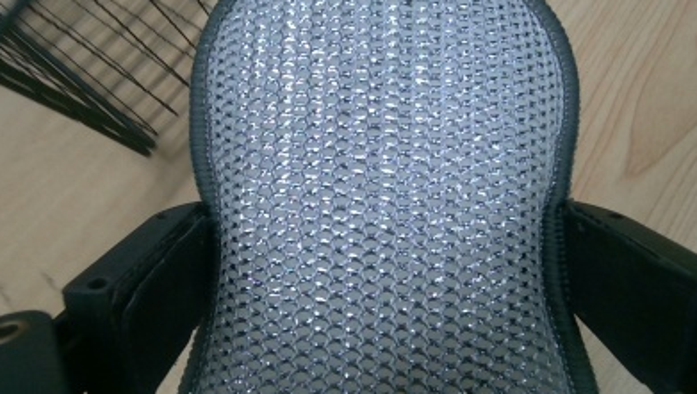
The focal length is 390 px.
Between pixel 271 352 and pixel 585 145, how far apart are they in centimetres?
13.9

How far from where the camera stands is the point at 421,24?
89 mm

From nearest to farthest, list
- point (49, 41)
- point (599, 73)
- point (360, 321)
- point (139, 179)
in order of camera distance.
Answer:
point (360, 321) → point (599, 73) → point (139, 179) → point (49, 41)

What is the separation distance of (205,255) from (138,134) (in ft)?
0.36

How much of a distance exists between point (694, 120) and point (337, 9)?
14.4cm

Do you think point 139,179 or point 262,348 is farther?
point 139,179

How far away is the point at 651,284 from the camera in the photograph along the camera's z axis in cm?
6.9

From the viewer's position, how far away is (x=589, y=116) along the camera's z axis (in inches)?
6.01

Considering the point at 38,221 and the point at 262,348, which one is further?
the point at 38,221

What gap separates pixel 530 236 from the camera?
8.5 centimetres

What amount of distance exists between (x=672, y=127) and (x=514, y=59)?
0.335ft

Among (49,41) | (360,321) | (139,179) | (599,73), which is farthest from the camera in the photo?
(49,41)

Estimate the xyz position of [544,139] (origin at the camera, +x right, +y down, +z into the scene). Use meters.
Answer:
(0.044, -0.013, 0.087)

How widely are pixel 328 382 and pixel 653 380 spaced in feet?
0.19

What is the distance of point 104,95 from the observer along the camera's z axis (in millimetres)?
188

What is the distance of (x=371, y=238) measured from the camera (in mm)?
82

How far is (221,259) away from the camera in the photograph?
0.279 feet

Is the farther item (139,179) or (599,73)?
(139,179)

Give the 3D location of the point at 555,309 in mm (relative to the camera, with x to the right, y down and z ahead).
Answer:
(44, 24, 84)

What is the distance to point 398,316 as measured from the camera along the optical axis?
81 mm

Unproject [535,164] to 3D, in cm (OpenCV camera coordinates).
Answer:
(4.1, -0.7, 8.6)

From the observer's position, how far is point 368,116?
8.5cm

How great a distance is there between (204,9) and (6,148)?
0.419ft
